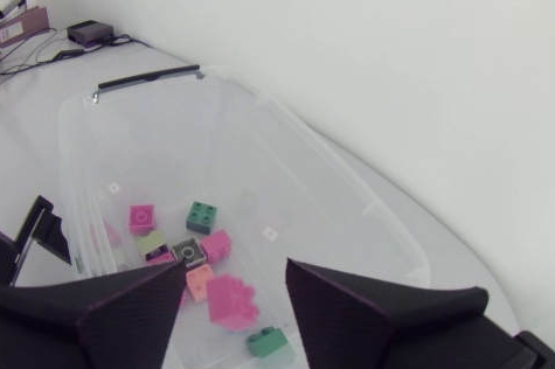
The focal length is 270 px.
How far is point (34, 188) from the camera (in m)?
0.333
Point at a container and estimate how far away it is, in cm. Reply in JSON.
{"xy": [186, 139], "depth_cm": 30.8}
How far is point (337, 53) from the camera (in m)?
0.408
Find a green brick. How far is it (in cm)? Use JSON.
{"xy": [266, 342], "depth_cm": 22.8}
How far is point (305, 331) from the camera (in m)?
0.096
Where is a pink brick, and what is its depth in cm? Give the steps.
Pixel: (217, 243)
Opposite edges: (205, 252), (230, 240)
Size in the image = sqrt((230 - 205)^2 + (252 - 240)^2) = 28 px
Physical size ≈ 3.2 cm
Distance from the camera = focal length * physical size / size in the image = 270 * 3.2 / 28 = 30.9 cm
